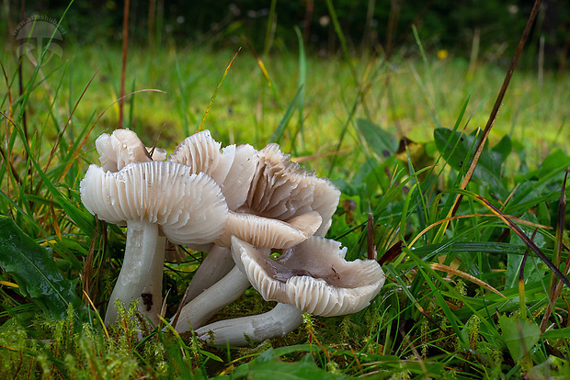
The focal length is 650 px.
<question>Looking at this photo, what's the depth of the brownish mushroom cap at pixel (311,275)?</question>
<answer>~229 millimeters</answer>
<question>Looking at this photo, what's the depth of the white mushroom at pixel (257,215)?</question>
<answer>~239 millimeters</answer>
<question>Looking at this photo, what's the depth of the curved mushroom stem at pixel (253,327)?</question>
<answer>~228 millimeters</answer>
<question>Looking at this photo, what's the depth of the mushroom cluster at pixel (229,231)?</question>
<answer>~217 millimeters</answer>
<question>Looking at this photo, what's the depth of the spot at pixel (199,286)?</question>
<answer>~241 millimeters</answer>
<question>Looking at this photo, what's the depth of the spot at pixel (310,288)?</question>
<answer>~206 millimeters</answer>
